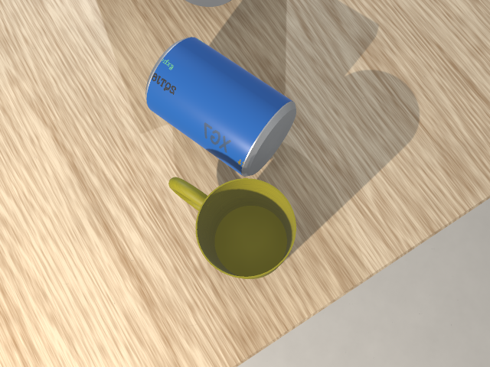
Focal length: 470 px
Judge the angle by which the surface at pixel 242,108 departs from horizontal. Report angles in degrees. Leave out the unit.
3
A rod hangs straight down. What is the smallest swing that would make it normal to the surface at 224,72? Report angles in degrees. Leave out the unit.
26
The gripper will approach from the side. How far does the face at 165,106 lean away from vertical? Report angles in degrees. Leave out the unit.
31
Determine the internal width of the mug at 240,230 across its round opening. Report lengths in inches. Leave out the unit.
3
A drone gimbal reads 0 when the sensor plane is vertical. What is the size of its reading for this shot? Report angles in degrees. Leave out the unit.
75
